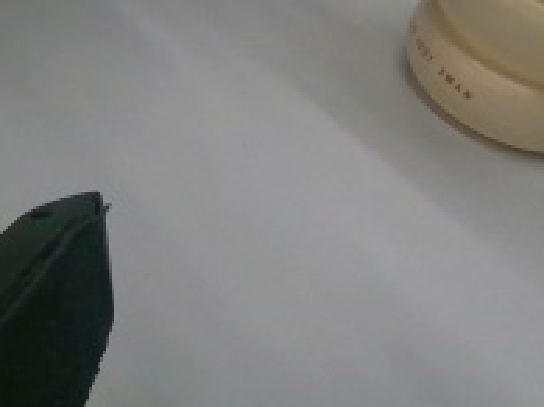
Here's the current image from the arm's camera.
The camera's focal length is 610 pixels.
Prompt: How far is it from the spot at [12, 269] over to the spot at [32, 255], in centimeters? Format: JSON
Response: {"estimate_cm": 0.4}

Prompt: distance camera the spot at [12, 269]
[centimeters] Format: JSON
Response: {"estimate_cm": 7.2}

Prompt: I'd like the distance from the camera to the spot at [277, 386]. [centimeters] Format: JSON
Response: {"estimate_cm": 16.6}

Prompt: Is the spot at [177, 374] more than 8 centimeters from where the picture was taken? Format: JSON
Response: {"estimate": true}

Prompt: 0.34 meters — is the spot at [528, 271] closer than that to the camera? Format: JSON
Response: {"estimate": true}

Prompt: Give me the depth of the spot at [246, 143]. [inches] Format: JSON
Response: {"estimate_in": 8.8}

